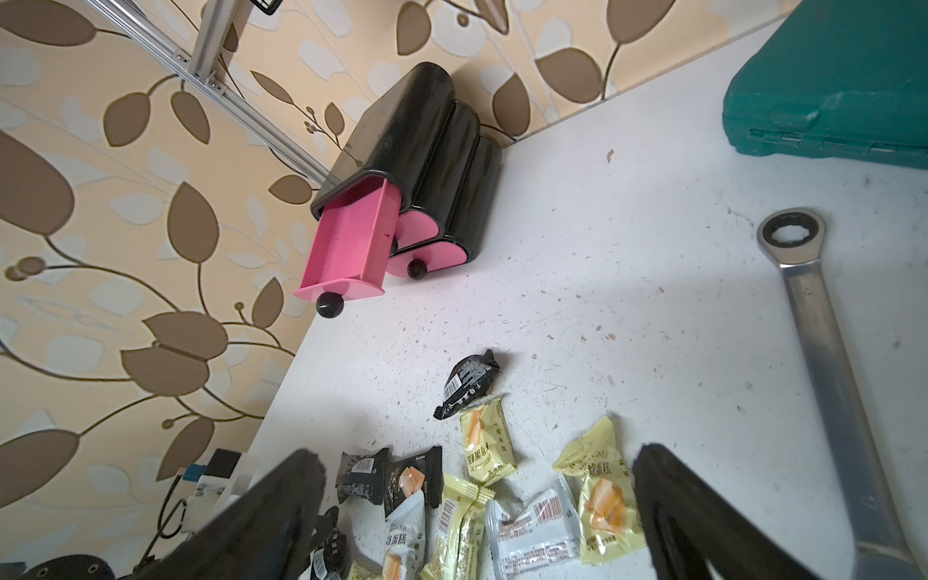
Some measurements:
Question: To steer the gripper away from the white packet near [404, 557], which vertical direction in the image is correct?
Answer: up

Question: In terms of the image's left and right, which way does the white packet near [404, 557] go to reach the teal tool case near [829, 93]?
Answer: right

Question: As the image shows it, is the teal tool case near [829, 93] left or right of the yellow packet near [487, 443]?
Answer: right

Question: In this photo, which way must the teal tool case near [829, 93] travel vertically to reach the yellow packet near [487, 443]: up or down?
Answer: down

